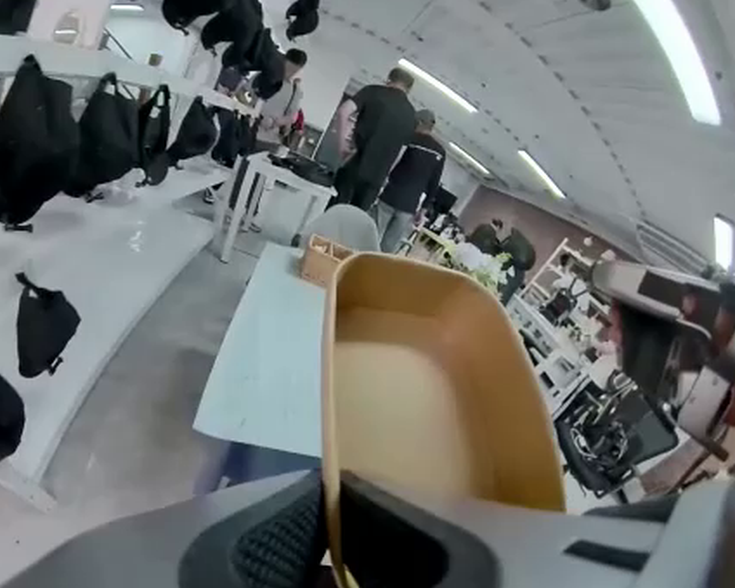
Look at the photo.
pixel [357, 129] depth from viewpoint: 1.74 metres
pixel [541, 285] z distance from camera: 4.57 metres
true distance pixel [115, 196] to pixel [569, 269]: 5.61 metres
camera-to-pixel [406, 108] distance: 1.77 metres
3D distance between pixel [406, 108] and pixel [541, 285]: 4.20 metres
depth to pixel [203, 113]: 0.71 metres
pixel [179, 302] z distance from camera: 1.22 metres
